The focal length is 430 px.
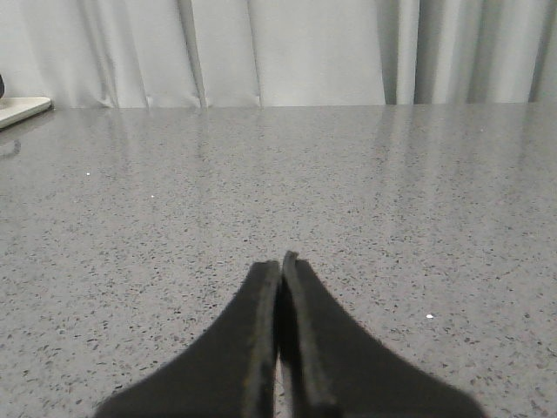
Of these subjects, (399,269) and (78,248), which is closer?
(399,269)

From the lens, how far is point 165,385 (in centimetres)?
6.2

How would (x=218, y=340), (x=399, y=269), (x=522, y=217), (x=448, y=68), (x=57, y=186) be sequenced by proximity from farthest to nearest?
(x=448, y=68), (x=57, y=186), (x=522, y=217), (x=399, y=269), (x=218, y=340)

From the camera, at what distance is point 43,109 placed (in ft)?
2.226

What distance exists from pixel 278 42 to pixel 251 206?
0.383 metres

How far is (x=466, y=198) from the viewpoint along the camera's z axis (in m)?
0.355

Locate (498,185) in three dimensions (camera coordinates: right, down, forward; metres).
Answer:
(0.193, -0.004, 0.379)

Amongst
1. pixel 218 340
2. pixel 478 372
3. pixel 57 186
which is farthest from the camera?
pixel 57 186

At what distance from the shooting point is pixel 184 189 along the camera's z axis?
39.1cm

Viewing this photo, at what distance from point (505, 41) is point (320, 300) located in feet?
2.248

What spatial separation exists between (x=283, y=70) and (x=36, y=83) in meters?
0.403

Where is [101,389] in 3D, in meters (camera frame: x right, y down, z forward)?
(-0.079, 0.089, 0.191)

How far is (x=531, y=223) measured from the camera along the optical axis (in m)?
0.315

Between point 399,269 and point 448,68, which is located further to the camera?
point 448,68

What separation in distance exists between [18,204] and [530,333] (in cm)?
39.0

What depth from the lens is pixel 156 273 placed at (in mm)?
271

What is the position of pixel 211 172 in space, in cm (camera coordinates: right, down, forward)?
(-6.9, -1.7, 42.8)

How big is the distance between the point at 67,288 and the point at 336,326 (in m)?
0.228

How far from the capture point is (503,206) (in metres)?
0.340

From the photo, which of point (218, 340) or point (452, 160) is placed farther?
point (452, 160)

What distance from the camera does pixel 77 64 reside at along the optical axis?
67.2 centimetres

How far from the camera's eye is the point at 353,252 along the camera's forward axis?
0.285 m

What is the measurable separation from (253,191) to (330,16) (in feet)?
1.176
